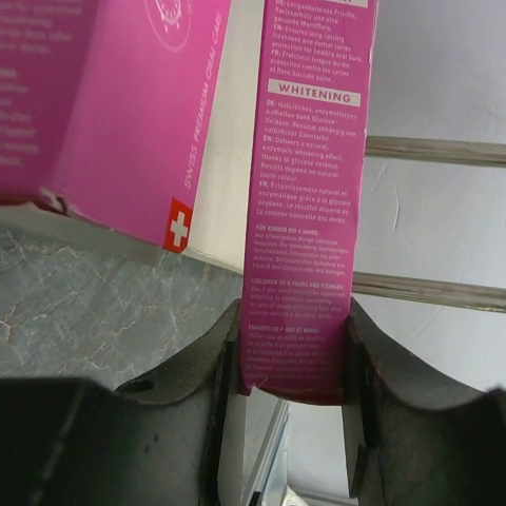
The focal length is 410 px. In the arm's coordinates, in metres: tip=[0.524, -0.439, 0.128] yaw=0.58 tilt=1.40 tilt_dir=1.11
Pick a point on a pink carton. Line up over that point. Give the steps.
Pink carton: pixel (317, 41)
Where the gripper would land: (34, 282)
Error right in the picture ≈ -0.014 m, after correcting for the viewing angle (in raw pixels, the point is right of the landing spot)
Error up in the picture ≈ 0.084 m
Picture right, in the arm's axes = (cos(yaw), sin(yaw)) = (cos(0.58), sin(0.58)) = (0.836, 0.548)
Picture up, in the arm's axes = (-sin(yaw), cos(yaw)) = (-0.548, 0.836)
Move = error right × picture right + error up × picture up = -0.014 × (0.836, 0.548) + 0.084 × (-0.548, 0.836) = (-0.058, 0.063) m
New position = tip + move = (0.524, -0.439) + (-0.058, 0.063) = (0.466, -0.376) m
Distance to move = √((-0.058)² + 0.063²) = 0.086 m
Already lined up (within 0.02 m)? 0.086 ≥ 0.02, so no
